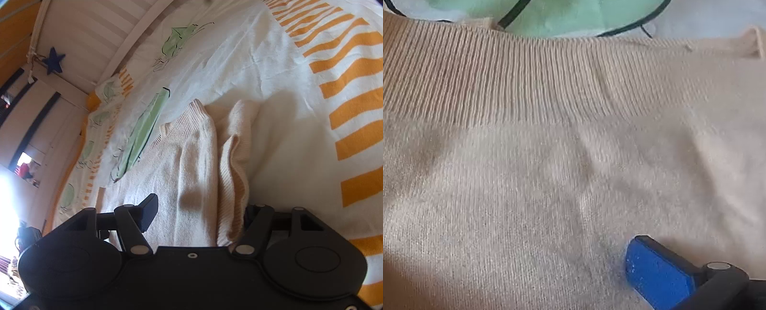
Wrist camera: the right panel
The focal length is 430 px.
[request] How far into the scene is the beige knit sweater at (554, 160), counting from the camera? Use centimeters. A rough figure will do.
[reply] Approximately 16 centimeters.
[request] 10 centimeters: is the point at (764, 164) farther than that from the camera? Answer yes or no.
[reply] Yes.
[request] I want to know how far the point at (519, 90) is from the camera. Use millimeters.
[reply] Approximately 184 millimeters.
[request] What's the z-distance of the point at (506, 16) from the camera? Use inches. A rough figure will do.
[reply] Approximately 9 inches.
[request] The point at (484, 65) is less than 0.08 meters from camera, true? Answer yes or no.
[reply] No.
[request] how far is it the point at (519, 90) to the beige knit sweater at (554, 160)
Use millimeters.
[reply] Approximately 39 millimeters.
